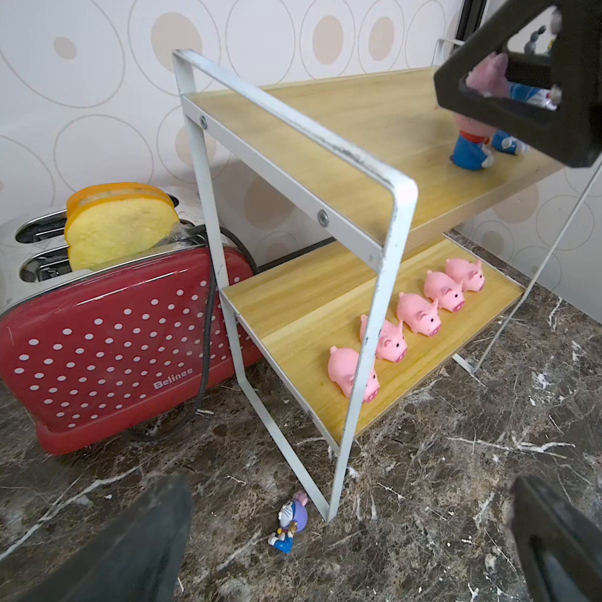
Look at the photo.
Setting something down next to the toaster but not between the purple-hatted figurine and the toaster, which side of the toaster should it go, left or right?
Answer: Left.
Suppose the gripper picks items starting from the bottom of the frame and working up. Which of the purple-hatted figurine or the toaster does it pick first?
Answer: The purple-hatted figurine.
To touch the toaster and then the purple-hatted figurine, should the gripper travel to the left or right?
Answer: Right.
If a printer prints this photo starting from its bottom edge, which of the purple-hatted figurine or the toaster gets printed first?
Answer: The purple-hatted figurine.
